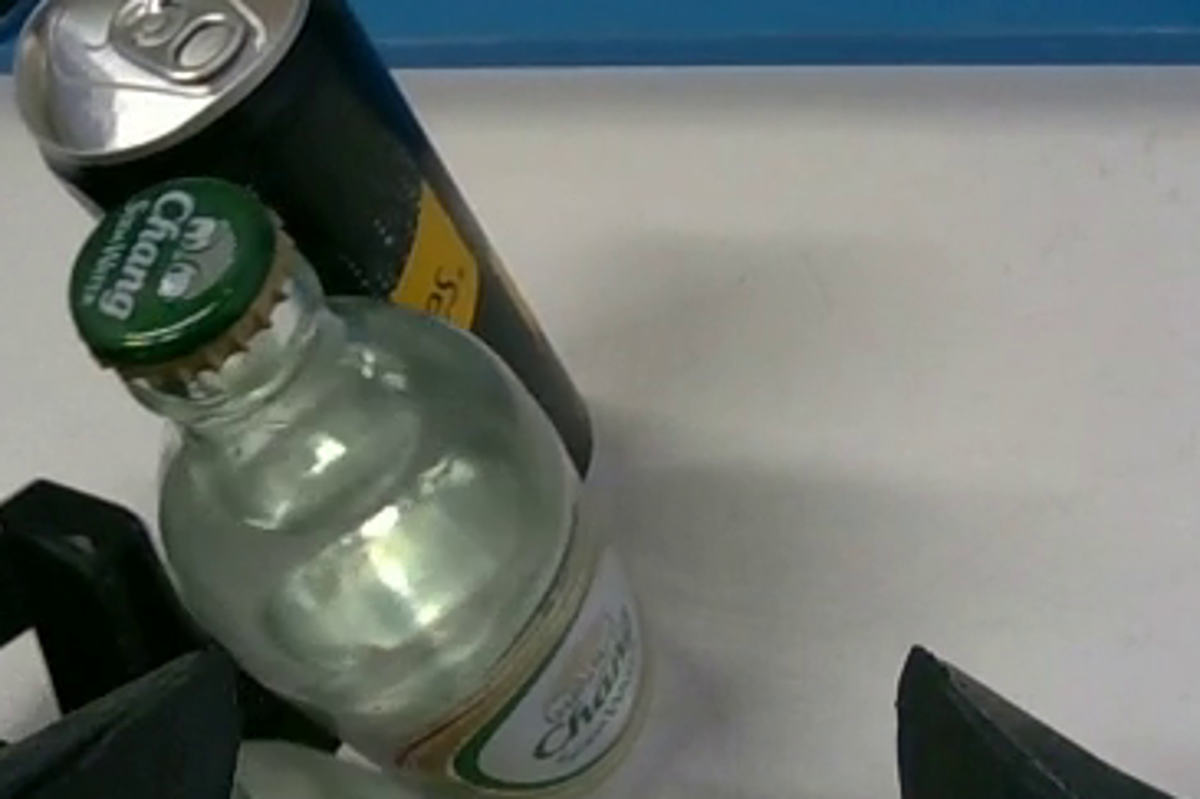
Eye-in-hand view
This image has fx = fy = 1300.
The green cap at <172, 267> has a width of 2.9 centimetres.
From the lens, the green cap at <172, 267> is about 17.3 centimetres away.
